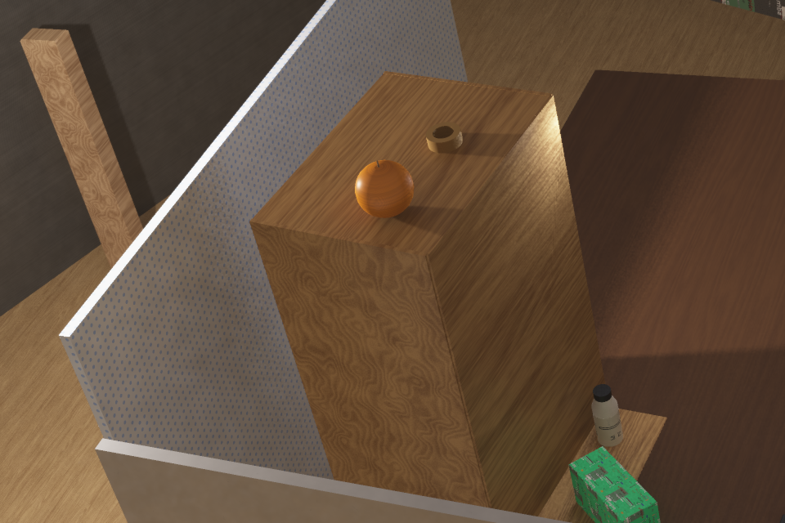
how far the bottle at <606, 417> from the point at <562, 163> ~0.5 metres
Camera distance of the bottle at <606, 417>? ~2.8 metres
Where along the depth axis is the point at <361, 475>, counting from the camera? ~2.7 metres
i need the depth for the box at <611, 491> ~2.7 metres
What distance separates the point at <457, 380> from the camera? ~2.5 metres
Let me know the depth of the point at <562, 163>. ~2.6 metres
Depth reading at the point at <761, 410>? ~2.9 metres
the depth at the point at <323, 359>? ~2.6 metres
